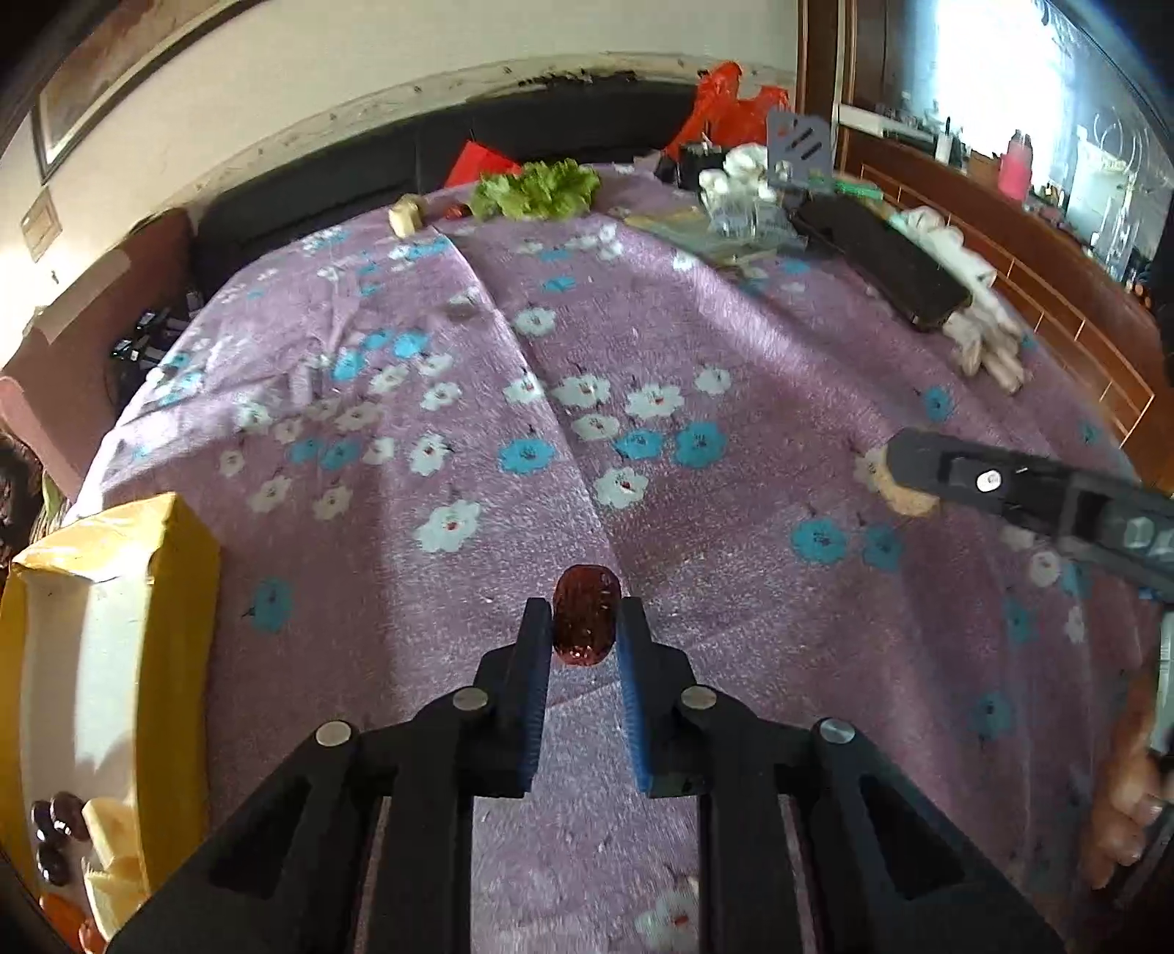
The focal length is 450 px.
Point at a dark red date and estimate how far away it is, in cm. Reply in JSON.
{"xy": [585, 615], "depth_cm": 12.3}
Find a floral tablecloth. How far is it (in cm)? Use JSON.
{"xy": [661, 353], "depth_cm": 22.0}
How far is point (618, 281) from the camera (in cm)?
26.7
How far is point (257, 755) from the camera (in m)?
0.110
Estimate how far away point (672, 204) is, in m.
0.366
